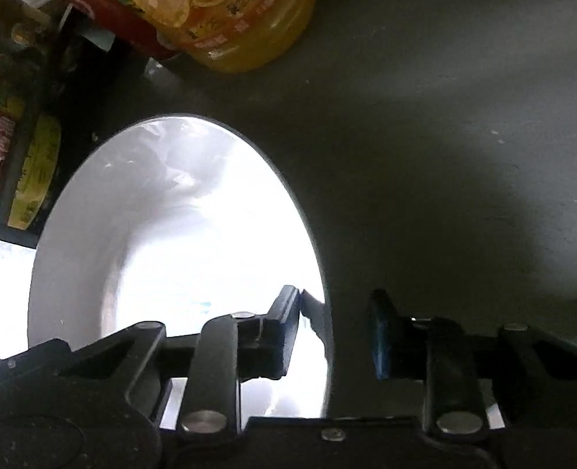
Prompt: Which of pixel (413, 41) and pixel (569, 287) is at the front, depth-wise?
Response: Pixel (569, 287).

Prompt: Work out how far pixel (292, 147) is from pixel (569, 287).
Response: Approx. 0.135 metres.

Prompt: Which is at less depth: pixel (535, 121) or pixel (292, 147)?
Response: Pixel (535, 121).

Prompt: Would you say pixel (142, 86) or pixel (339, 336) is farther from the camera?
Response: Pixel (142, 86).

Prompt: Measure pixel (535, 121) to pixel (57, 206), straight line.
Response: Approx. 0.249 metres.

Prompt: How distant is pixel (339, 336) from pixel (142, 86)?
Response: Approx. 0.209 metres.

